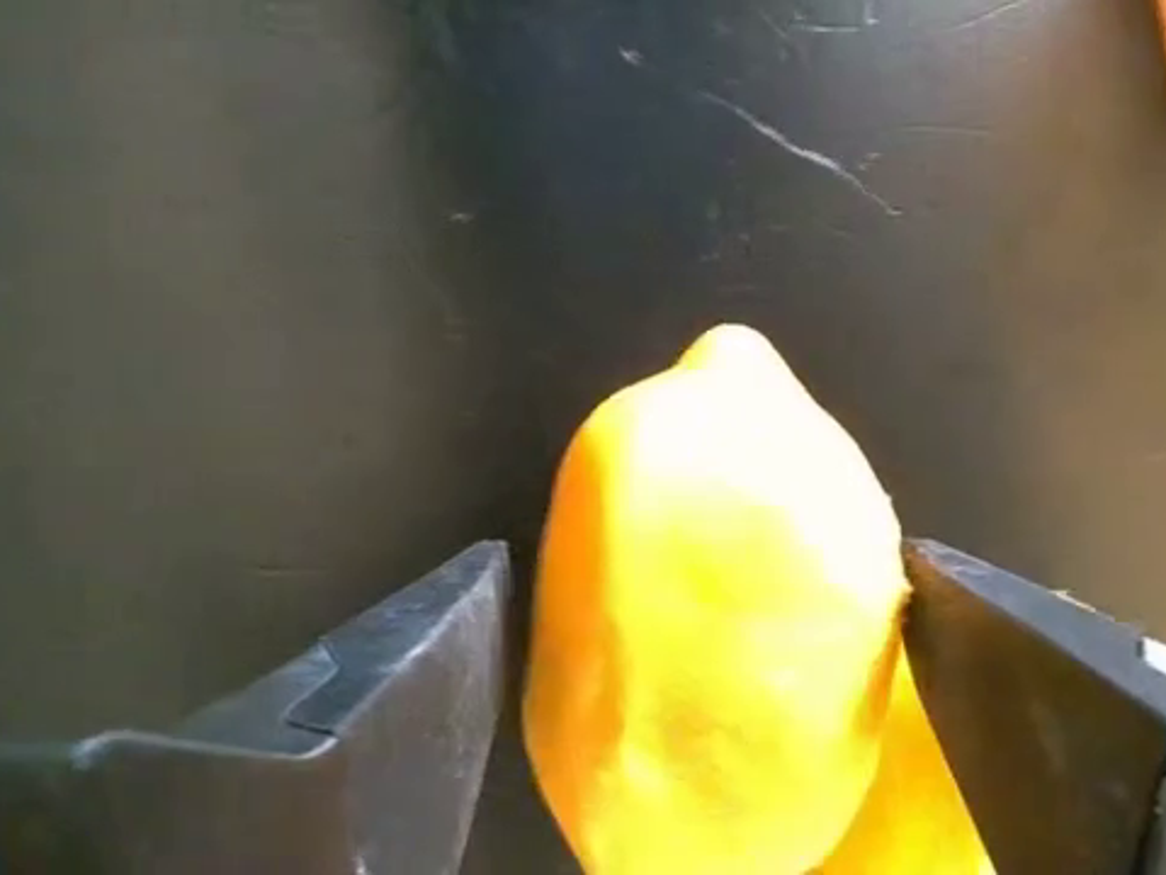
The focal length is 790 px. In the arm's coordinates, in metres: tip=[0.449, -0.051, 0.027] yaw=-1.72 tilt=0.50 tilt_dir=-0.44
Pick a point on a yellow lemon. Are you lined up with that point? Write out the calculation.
Yellow lemon: at (715, 611)
Where the gripper would land: (719, 576)
Offset right in the picture ~ -0.004 m
Offset up in the picture ~ -0.004 m
Picture right, in the arm's axes = (cos(yaw), sin(yaw)) = (cos(-1.72), sin(-1.72)) = (-0.149, -0.989)
Picture up, in the arm's axes = (-sin(yaw), cos(yaw)) = (0.989, -0.149)
Move = offset right * picture right + offset up * picture up = -0.004 * (-0.149, -0.989) + (-0.004) * (0.989, -0.149) = (-0.003, 0.005) m
Target = tip + move = (0.449, -0.051) + (-0.003, 0.005) = (0.446, -0.046) m
Distance to move = sqrt((-0.003)**2 + 0.005**2) = 0.006 m
Lined up (within 0.02 m)? 0.006 < 0.02, so yes
